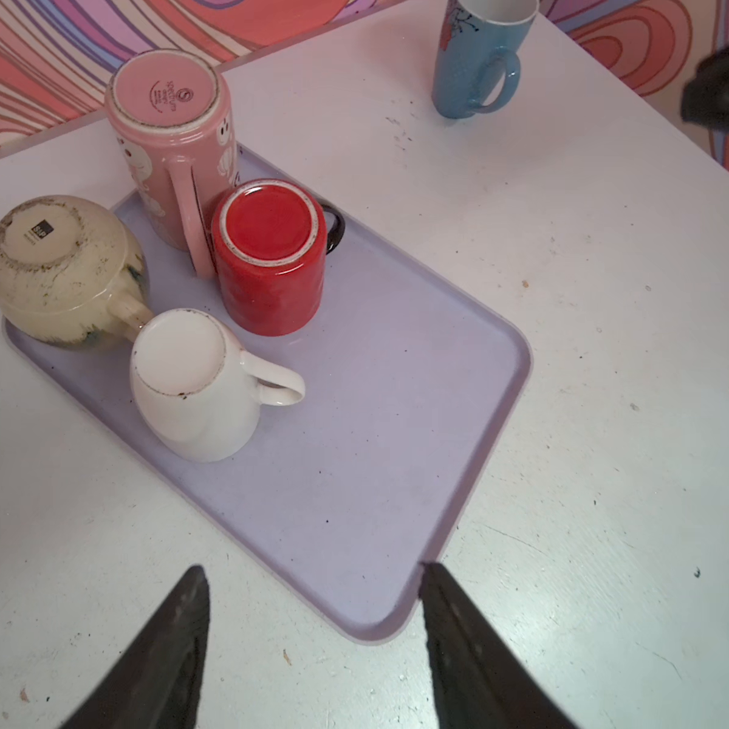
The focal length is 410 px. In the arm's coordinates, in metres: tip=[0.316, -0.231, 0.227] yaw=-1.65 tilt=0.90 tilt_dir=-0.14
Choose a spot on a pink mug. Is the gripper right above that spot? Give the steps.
Pink mug: at (168, 97)
Where the gripper would land: (287, 571)
Gap right in the image ≈ -0.094 m
Gap up in the image ≈ 0.281 m
Image right, in the arm's axes = (cos(yaw), sin(yaw)) = (cos(-1.65), sin(-1.65)) = (-0.079, -0.997)
Image up, in the arm's axes = (-sin(yaw), cos(yaw)) = (0.997, -0.079)
Move = gap right × image right + gap up × image up = -0.094 × (-0.079, -0.997) + 0.281 × (0.997, -0.079) = (0.288, 0.072) m
New position = tip + move = (0.316, -0.231) + (0.288, 0.072) = (0.604, -0.159) m
Length of the move = √(0.288² + 0.072²) = 0.297 m
Lined up (within 0.02 m)? 0.297 ≥ 0.02, so no
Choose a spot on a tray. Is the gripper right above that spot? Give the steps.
Tray: at (346, 487)
Where the gripper would land: (287, 571)
Gap right in the image ≈ 0.043 m
Gap up in the image ≈ 0.053 m
Image right, in the arm's axes = (cos(yaw), sin(yaw)) = (cos(-1.65), sin(-1.65)) = (-0.079, -0.997)
Image up, in the arm's axes = (-sin(yaw), cos(yaw)) = (0.997, -0.079)
Move = gap right × image right + gap up × image up = 0.043 × (-0.079, -0.997) + 0.053 × (0.997, -0.079) = (0.049, -0.047) m
New position = tip + move = (0.316, -0.231) + (0.049, -0.047) = (0.365, -0.278) m
Length of the move = √(0.049² + (-0.047)²) = 0.068 m
Lined up (within 0.02 m)? 0.068 ≥ 0.02, so no
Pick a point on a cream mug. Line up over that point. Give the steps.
Cream mug: at (63, 262)
Where the gripper would land: (287, 571)
Gap right in the image ≈ -0.150 m
Gap up in the image ≈ 0.169 m
Image right, in the arm's axes = (cos(yaw), sin(yaw)) = (cos(-1.65), sin(-1.65)) = (-0.079, -0.997)
Image up, in the arm's axes = (-sin(yaw), cos(yaw)) = (0.997, -0.079)
Move = gap right × image right + gap up × image up = -0.150 × (-0.079, -0.997) + 0.169 × (0.997, -0.079) = (0.180, 0.136) m
New position = tip + move = (0.316, -0.231) + (0.180, 0.136) = (0.496, -0.095) m
Length of the move = √(0.180² + 0.136²) = 0.226 m
Lined up to begin with (within 0.02 m)? 0.226 ≥ 0.02, so no
